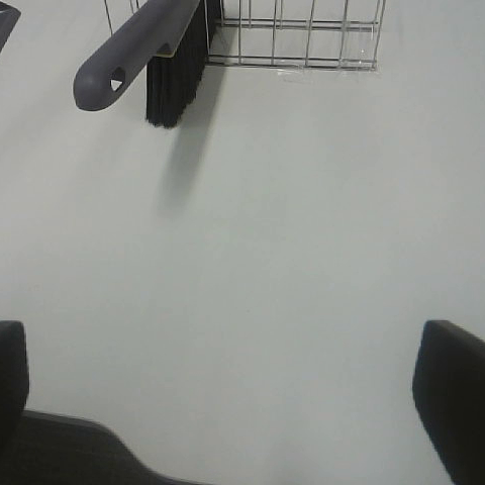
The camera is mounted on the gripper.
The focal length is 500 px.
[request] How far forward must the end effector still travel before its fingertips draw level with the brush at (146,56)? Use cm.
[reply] Around 29.3 cm forward.
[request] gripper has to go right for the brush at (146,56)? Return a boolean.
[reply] false
